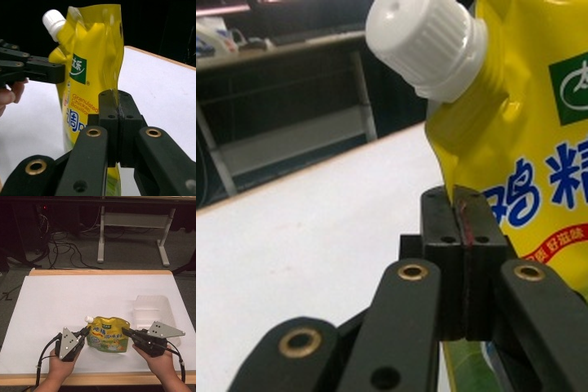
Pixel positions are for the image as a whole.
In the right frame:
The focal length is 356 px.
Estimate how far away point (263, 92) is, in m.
1.56
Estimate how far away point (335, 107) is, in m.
1.75
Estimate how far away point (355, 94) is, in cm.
177.8
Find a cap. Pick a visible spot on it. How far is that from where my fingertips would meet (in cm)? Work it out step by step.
Where the fingertips would meet: pixel (445, 220), depth ≈ 11.4 cm
Cap: pixel (423, 45), depth ≈ 8.2 cm
Forward = object depth - fingertip depth = 8.2 - 11.4 = -3.2 cm
Right of the fingertips ≈ -0.8 cm
Down from the fingertips ≈ -4.2 cm
Distance = √(forward² + right² + down²) = √((-3.2)² + (-0.8)² + (-4.2)²) = 5.3 cm
